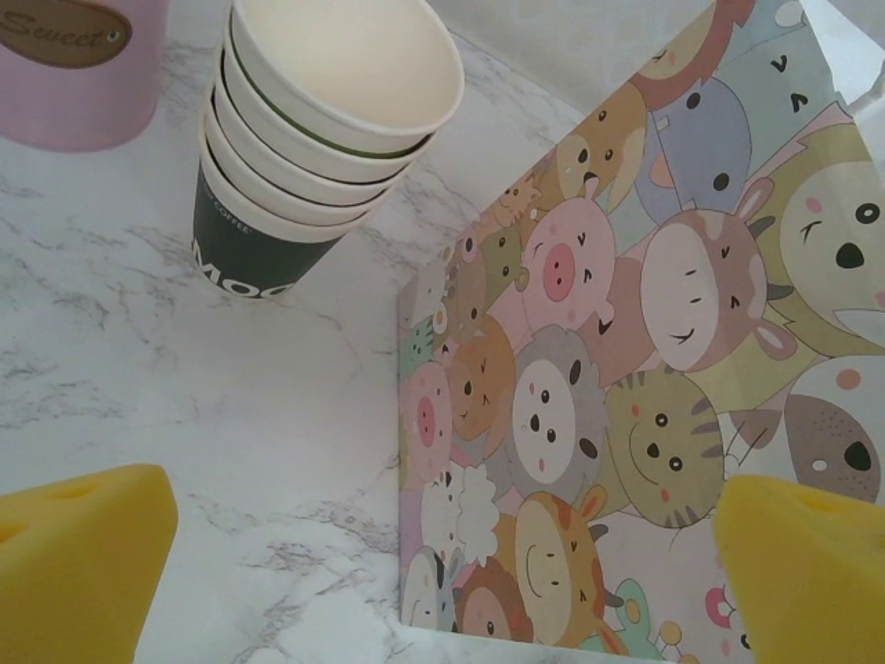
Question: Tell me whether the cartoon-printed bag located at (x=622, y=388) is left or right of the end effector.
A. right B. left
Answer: A

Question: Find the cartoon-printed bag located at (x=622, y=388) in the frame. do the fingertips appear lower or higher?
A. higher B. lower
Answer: B

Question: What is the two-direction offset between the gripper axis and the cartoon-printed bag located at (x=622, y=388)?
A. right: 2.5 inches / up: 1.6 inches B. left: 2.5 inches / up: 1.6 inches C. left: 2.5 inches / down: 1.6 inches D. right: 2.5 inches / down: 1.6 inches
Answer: D

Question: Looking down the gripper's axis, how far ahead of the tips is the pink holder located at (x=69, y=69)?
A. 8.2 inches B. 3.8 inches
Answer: A

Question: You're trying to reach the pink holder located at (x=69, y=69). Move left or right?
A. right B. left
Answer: B

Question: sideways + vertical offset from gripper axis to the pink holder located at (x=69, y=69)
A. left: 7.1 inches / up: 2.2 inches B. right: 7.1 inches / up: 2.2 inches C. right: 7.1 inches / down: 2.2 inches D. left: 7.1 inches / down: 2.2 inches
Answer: A

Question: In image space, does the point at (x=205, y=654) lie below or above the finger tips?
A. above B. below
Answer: B

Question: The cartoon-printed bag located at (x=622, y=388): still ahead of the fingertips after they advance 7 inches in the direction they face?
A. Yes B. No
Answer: B

